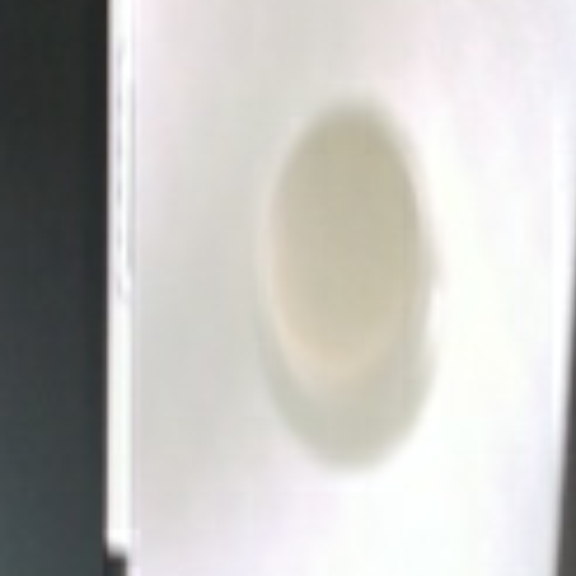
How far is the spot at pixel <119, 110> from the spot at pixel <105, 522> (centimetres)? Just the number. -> 5.0
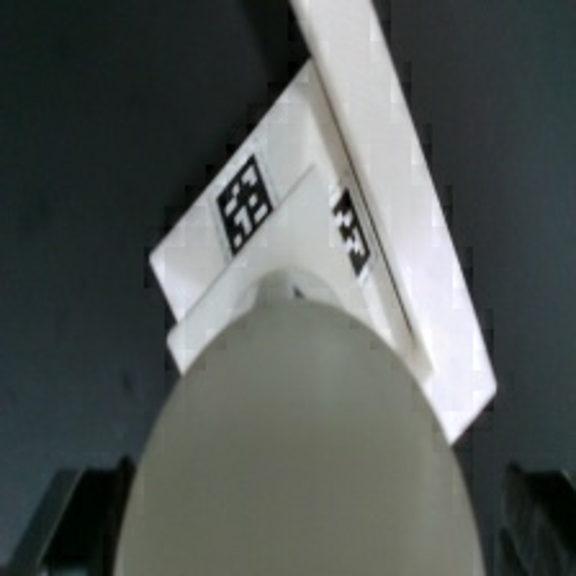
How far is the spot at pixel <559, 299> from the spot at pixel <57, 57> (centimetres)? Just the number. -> 23.8
